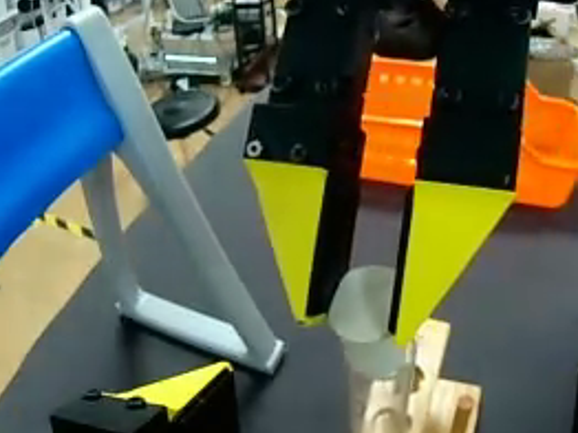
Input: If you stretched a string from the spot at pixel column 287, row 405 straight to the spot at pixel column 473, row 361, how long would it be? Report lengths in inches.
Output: Approx. 5.8 inches
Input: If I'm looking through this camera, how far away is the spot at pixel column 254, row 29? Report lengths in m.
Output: Approx. 2.657 metres
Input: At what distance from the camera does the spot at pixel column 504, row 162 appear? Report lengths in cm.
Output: Approx. 8.5 centimetres
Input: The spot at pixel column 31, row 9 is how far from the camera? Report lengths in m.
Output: Approx. 2.825 metres
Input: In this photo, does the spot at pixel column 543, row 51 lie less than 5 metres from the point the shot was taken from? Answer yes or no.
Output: Yes
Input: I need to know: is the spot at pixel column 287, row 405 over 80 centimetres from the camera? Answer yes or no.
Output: No
